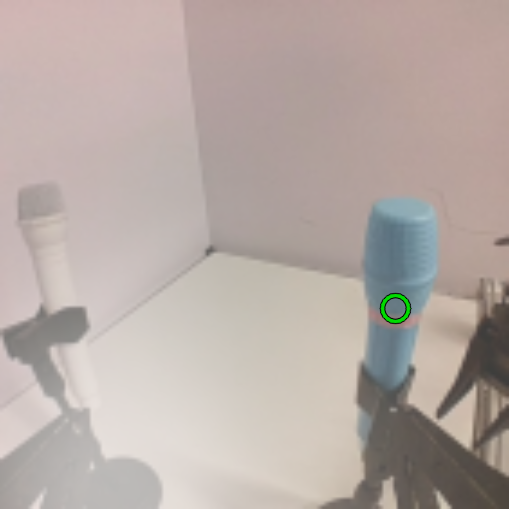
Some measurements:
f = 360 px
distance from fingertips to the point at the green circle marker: 13.2 cm
